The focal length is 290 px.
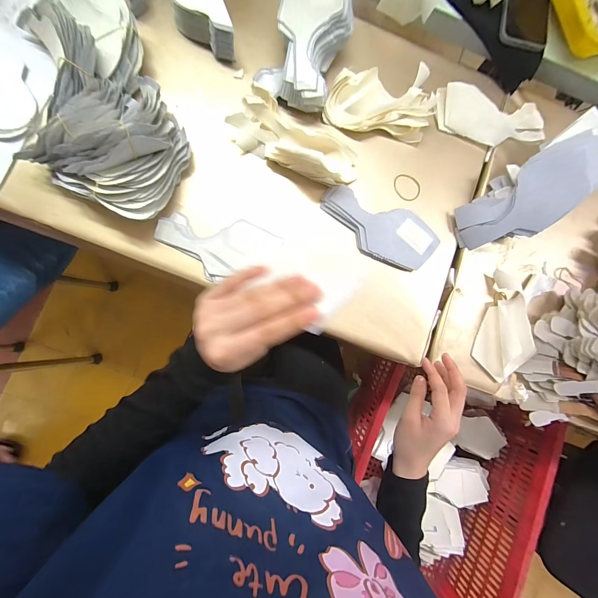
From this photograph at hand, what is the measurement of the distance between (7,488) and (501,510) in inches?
36.31

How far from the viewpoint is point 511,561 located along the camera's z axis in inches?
24.64

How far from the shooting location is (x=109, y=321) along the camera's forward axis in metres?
1.069

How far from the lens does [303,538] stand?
0.789 feet

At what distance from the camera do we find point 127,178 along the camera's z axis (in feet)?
1.262

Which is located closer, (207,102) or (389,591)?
(389,591)

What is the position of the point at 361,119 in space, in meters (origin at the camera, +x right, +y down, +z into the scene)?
(0.099, -0.284, 0.458)

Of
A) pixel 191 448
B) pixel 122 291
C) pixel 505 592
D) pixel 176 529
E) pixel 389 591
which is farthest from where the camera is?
pixel 122 291

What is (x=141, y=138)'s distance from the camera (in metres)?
0.364

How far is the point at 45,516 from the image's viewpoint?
0.187 metres

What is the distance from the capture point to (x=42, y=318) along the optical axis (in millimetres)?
1014

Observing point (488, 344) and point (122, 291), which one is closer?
point (488, 344)

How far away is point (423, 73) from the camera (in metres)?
0.463

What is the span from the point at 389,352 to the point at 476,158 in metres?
0.365

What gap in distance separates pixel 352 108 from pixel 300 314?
1.338 feet

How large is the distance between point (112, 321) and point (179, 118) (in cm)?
88.2

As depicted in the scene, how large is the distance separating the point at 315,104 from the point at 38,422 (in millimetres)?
1292

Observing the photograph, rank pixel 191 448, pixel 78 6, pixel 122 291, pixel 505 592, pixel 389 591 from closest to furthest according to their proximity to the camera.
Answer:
pixel 389 591
pixel 191 448
pixel 78 6
pixel 505 592
pixel 122 291

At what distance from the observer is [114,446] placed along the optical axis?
0.929 feet

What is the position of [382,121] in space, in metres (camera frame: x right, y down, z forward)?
(0.132, -0.283, 0.461)

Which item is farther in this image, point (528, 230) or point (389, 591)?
point (528, 230)

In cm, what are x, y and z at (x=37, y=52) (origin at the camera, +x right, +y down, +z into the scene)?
(-38.3, -36.1, 42.3)

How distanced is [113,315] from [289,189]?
36.62 inches
